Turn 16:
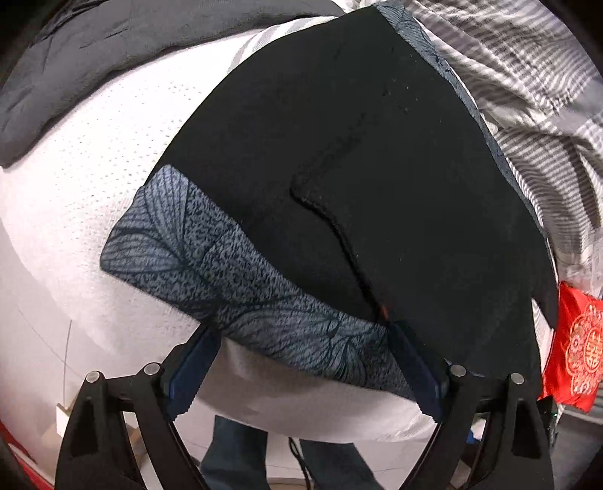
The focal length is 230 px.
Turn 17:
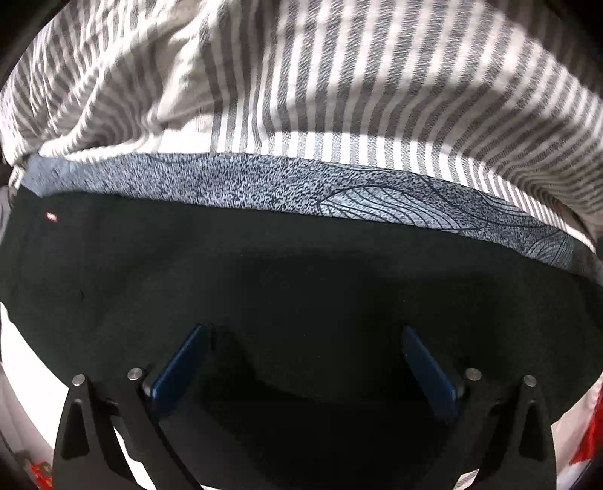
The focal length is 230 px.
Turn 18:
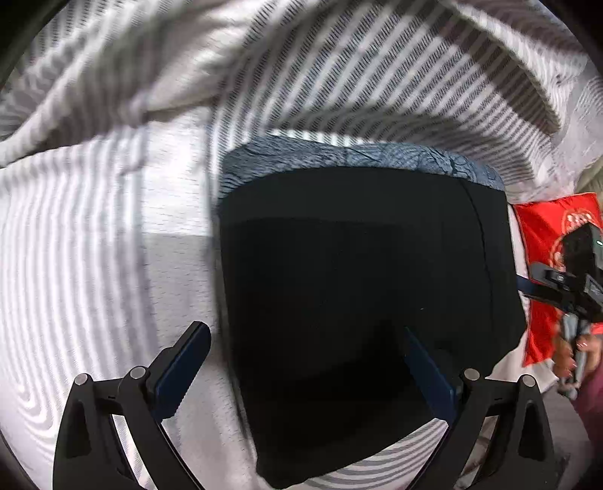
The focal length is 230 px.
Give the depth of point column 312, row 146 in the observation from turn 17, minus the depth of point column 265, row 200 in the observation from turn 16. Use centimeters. 3.5 cm
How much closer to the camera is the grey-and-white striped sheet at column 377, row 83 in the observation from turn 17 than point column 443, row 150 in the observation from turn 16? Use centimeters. 6.4 cm
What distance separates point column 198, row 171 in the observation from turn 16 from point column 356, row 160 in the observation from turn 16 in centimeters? 9.6 cm
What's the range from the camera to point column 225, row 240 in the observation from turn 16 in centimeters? 10.8 cm
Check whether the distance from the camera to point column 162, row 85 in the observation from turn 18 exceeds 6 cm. yes
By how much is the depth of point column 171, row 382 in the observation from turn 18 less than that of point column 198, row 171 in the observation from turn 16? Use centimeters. 4.3 cm
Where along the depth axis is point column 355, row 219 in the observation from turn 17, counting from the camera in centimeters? 15.9 cm
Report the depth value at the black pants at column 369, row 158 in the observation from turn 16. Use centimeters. 14.2 cm
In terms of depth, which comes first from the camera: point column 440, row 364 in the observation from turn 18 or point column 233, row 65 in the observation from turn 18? point column 440, row 364 in the observation from turn 18
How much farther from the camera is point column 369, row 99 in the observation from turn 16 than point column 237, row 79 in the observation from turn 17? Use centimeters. 2.2 cm
